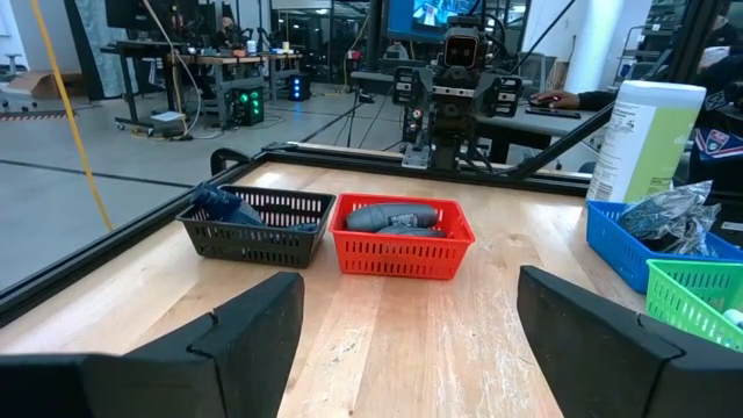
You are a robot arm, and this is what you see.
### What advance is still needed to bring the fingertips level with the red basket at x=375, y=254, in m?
0.267 meters from the fingertips.

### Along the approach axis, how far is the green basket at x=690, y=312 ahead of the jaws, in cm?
17.4 centimeters forward.

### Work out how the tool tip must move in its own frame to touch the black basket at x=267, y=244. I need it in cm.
The hand-frame displacement from the fingertips to the black basket at x=267, y=244 is 12.7 centimeters left, 11.6 centimeters down and 27.5 centimeters forward.

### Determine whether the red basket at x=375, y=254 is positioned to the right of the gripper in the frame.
no

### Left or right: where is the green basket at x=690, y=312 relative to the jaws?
Should be right.

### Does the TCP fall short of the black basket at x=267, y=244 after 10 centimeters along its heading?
yes

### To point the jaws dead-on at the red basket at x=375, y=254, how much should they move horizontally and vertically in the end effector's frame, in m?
The in-plane displacement from the gripper axis to the red basket at x=375, y=254 amounts to 0.010 meters left and 0.124 meters down.

